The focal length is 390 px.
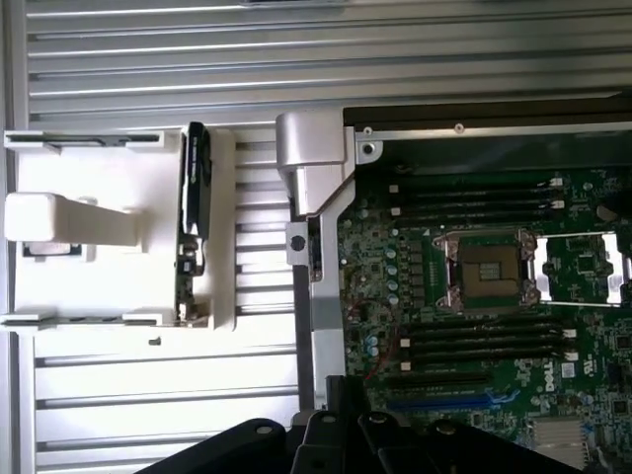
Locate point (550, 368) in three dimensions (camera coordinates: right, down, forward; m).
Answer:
(0.218, 0.118, 0.356)

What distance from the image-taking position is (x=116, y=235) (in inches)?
12.46

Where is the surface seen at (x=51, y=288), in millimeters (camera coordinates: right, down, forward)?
(-250, 45, 366)

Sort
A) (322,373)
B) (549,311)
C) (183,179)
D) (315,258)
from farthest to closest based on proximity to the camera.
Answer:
(549,311), (183,179), (315,258), (322,373)

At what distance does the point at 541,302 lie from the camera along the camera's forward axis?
0.347 metres

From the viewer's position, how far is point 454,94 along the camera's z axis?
1.252ft

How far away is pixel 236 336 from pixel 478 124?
278 mm

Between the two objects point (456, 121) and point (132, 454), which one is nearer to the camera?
point (456, 121)

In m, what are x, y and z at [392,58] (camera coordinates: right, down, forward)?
(0.077, -0.182, 0.384)

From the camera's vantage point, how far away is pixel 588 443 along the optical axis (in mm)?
352

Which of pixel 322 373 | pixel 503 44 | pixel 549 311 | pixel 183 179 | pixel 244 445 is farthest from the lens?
pixel 503 44

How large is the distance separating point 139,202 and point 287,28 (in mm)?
226

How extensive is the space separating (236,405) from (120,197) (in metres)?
0.228

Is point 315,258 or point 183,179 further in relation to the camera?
point 183,179

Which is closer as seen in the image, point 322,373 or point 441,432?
point 441,432

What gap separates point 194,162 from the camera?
30.1 centimetres

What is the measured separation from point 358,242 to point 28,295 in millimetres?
318

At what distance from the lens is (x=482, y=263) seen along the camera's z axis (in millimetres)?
359

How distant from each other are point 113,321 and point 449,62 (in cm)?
40.7

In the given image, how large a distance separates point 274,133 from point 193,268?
0.157 meters

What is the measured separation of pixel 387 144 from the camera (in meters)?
0.219

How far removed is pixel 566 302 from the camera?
1.178ft

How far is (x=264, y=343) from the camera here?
372 mm
